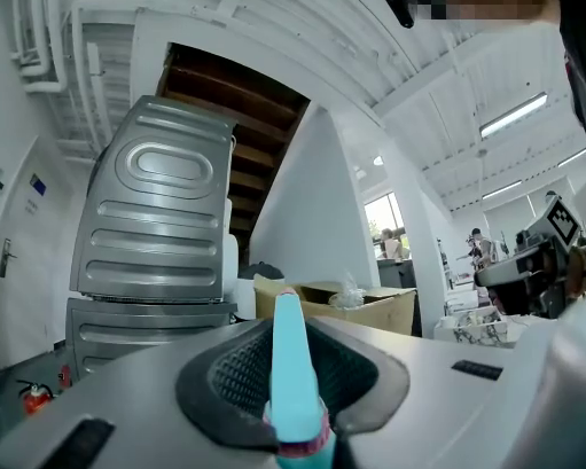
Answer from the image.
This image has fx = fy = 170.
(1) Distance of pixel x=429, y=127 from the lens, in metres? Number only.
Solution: 1.80
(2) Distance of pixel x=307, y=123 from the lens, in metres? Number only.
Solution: 1.57
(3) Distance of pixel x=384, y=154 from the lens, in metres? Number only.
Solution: 1.79
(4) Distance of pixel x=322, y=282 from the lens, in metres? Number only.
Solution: 1.02
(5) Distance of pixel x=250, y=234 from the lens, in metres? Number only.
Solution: 2.20
